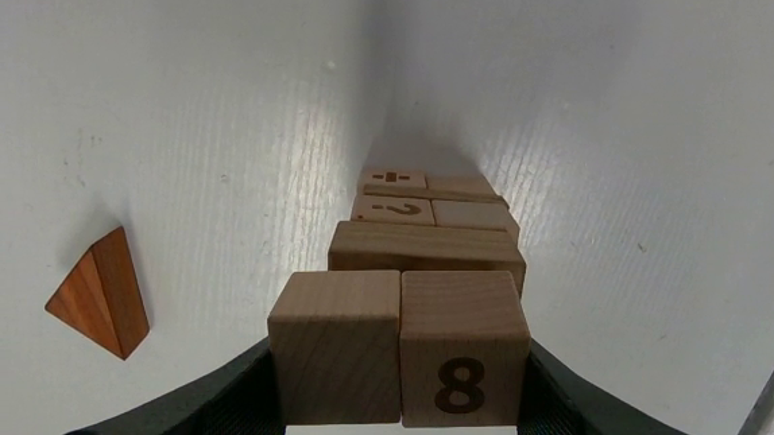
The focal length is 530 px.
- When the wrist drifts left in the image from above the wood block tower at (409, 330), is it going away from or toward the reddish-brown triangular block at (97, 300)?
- toward
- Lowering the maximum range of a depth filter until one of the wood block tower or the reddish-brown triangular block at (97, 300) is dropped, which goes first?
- the reddish-brown triangular block
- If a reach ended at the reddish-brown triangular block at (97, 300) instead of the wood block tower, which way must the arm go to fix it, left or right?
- right
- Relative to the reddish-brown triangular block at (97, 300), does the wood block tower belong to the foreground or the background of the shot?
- the foreground
